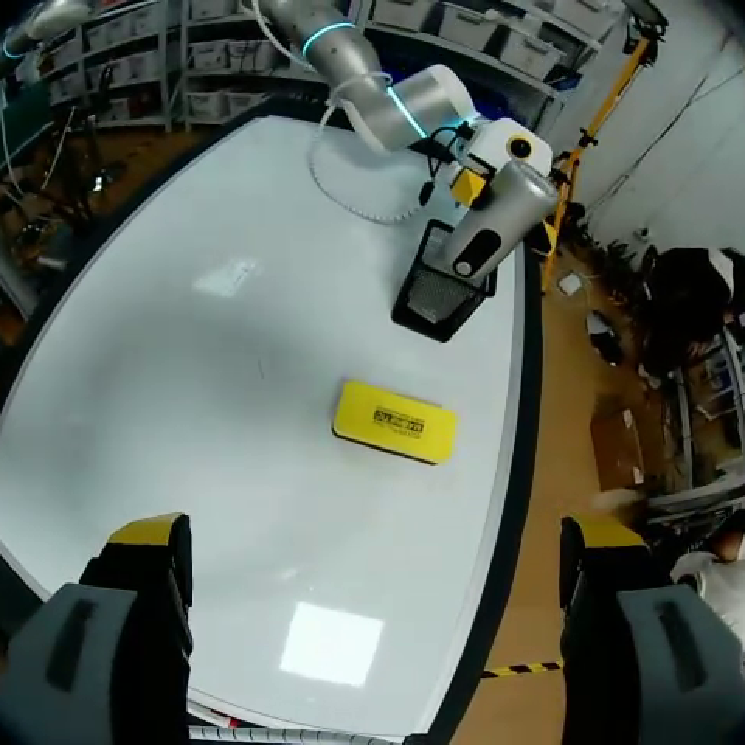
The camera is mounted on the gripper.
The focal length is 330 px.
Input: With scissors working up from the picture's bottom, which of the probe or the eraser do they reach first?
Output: the eraser
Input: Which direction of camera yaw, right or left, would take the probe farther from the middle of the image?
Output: left
